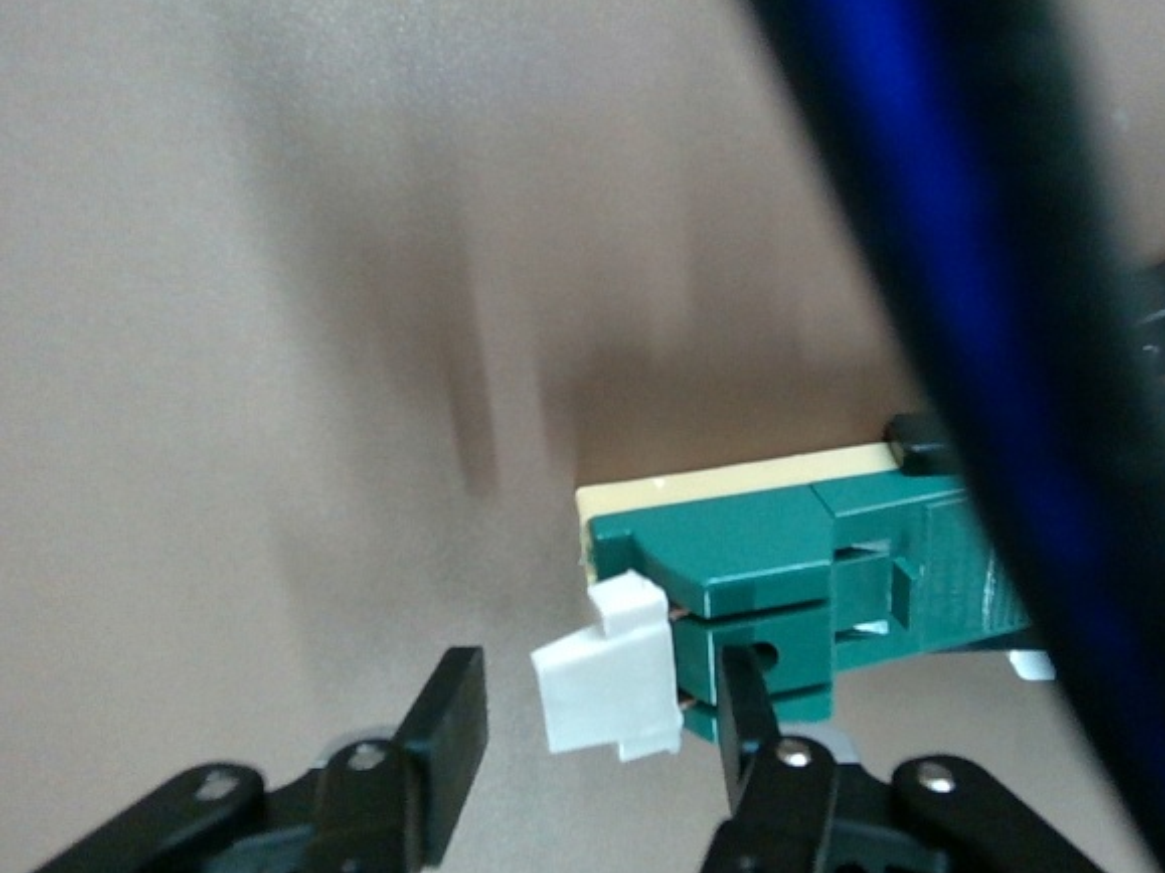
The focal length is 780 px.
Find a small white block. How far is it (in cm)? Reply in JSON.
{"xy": [604, 696], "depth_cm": 14.8}
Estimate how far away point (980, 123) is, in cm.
16.8
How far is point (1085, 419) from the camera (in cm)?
17.0
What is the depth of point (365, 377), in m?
0.171
